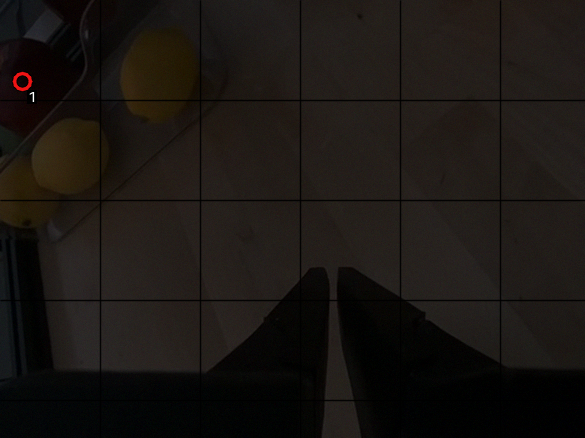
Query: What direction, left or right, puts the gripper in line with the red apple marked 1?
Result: left
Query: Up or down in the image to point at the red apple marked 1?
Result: up
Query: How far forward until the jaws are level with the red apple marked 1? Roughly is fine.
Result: 0.22m
